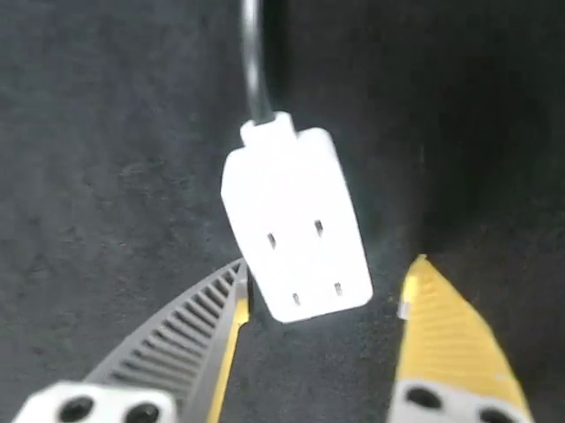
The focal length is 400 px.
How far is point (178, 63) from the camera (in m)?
0.092
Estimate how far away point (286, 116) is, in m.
0.091
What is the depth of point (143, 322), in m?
0.135
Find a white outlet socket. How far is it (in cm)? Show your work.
Position in the image: (296, 233)
Opposite edges: (242, 53), (321, 315)
Size in the image = sqrt((321 - 242)^2 + (315 - 53)^2) = 274 px
True size ≈ 7.2 cm
Depth = focal length * true size / size in the image = 400 * 7.2 / 274 = 10.5 cm
